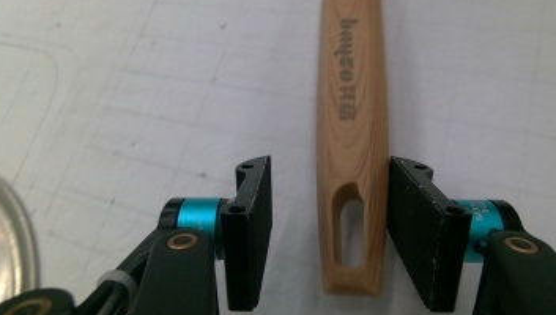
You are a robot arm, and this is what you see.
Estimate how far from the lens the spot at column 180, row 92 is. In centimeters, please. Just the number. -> 15.3
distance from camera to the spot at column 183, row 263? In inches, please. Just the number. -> 2.4
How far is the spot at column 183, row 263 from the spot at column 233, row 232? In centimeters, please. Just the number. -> 1.3
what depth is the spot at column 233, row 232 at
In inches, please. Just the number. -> 2.8
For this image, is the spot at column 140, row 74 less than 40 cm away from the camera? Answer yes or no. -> yes
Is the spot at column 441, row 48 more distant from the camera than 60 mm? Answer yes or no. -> yes
